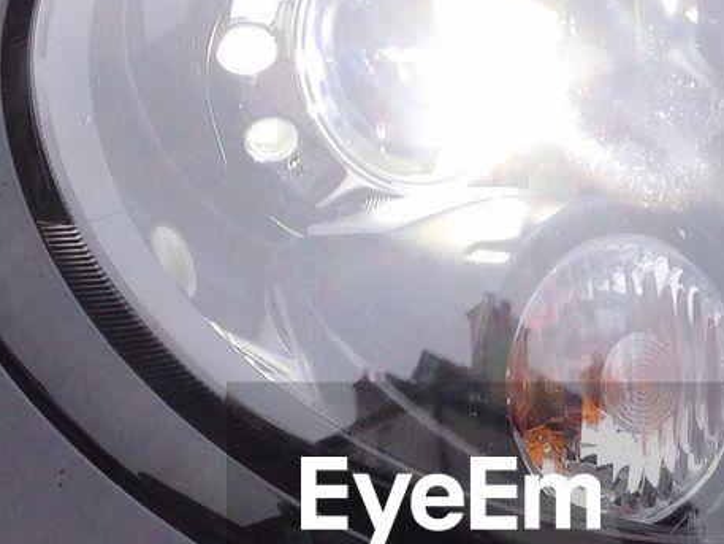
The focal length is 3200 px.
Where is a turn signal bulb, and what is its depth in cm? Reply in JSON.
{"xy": [624, 375], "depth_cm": 90.6}
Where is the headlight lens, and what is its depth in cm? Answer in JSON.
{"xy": [525, 176], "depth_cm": 92.5}
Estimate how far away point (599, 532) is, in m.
0.886
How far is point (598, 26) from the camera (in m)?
0.956
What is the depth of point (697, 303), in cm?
91.9
